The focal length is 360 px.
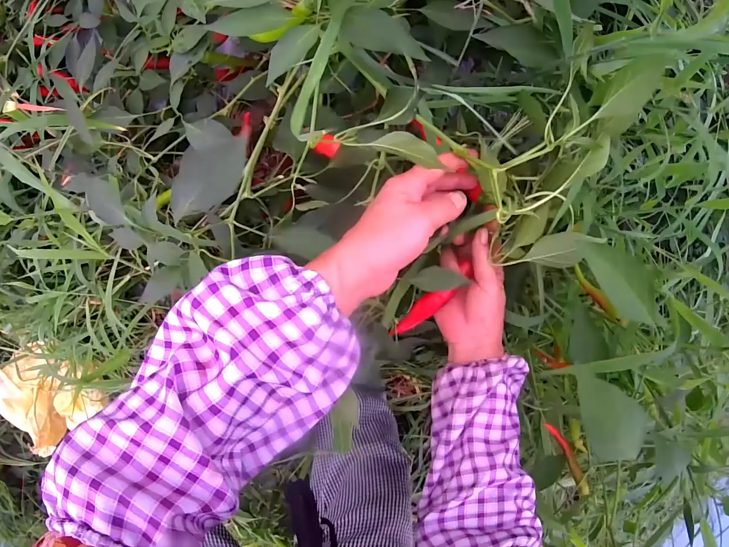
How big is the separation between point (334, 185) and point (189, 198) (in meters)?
0.20

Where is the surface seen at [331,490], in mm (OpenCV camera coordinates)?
(-43, 336, 478)

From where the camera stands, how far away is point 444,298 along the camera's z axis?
14.20 inches

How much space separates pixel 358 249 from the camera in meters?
0.23

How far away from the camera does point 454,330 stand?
1.144ft

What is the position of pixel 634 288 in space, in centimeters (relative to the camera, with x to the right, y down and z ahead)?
(21.9, 1.5, 22.9)

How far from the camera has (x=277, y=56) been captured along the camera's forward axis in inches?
9.05

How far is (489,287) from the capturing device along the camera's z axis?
0.33 metres

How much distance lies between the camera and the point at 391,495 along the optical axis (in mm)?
463

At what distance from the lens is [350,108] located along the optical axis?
388 mm

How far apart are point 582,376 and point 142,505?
0.889ft

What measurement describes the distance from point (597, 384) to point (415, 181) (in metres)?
0.20

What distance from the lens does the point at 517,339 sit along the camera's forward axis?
0.48 m

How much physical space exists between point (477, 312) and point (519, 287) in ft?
0.54

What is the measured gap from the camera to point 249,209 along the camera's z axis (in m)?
0.48

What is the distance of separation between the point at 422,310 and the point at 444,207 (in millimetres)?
135

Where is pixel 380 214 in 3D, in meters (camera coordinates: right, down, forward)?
(0.011, -0.040, 0.243)
